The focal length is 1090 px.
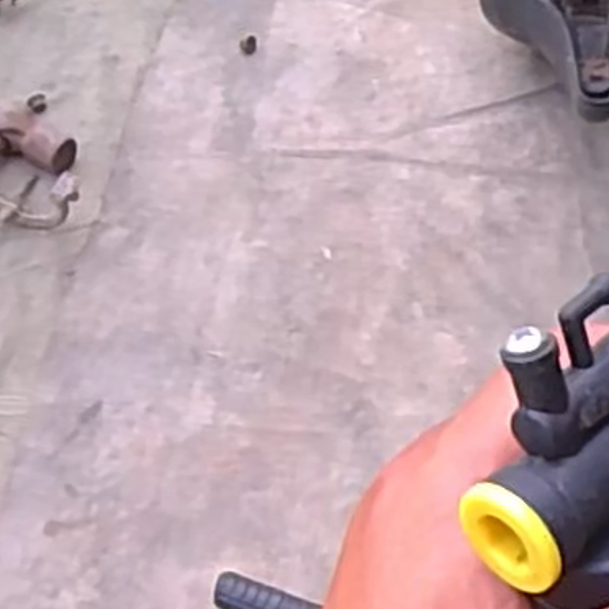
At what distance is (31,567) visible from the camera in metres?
0.872

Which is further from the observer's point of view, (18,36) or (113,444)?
(18,36)

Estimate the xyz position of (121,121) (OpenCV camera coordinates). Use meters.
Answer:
(-0.181, -0.183, 1.101)

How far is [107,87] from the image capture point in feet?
3.700

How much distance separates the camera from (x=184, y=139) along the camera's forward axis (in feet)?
3.554

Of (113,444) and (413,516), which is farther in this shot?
(113,444)

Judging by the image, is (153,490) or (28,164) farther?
(28,164)

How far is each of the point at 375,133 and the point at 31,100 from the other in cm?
34.2

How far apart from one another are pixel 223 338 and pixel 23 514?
217 millimetres

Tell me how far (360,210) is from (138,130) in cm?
24.9

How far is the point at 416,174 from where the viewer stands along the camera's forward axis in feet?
3.386

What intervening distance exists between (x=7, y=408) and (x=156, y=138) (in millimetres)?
306

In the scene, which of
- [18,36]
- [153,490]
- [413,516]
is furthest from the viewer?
[18,36]

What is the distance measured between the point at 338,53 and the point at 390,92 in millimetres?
79

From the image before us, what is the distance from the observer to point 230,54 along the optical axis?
114.3 centimetres

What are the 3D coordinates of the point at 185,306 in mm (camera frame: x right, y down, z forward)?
(-105, 2, 979)

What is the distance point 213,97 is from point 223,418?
37.0 cm

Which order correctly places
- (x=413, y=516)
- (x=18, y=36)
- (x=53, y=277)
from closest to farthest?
(x=413, y=516)
(x=53, y=277)
(x=18, y=36)

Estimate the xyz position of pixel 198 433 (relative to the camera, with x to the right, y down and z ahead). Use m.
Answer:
(-0.087, 0.107, 0.913)

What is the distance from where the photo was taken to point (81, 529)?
34.76 inches

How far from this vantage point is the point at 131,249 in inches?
40.02

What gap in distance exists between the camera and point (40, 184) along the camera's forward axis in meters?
1.054

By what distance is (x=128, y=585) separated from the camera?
86.2cm
